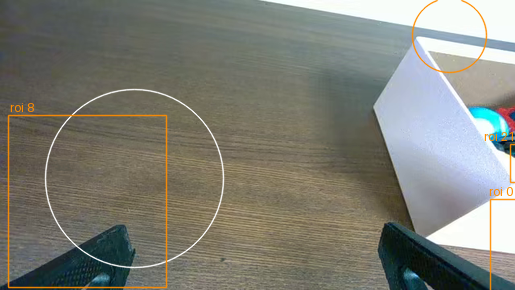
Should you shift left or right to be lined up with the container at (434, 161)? right
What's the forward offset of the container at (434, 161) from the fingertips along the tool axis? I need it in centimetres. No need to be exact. 13cm
